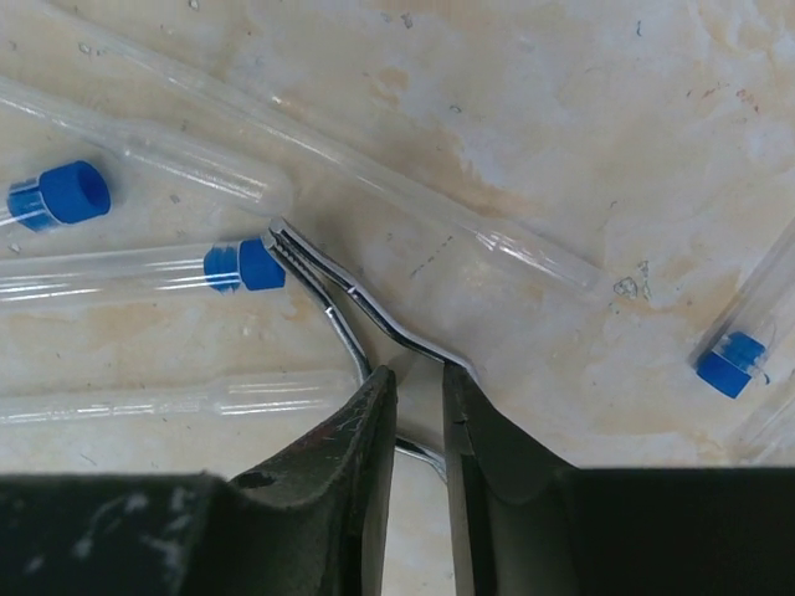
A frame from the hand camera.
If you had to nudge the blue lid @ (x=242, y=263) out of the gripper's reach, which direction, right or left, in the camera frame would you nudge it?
Left.
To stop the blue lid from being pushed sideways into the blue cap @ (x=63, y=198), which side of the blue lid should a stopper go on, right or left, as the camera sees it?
Left.
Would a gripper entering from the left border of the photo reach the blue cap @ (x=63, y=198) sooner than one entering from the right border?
Yes.
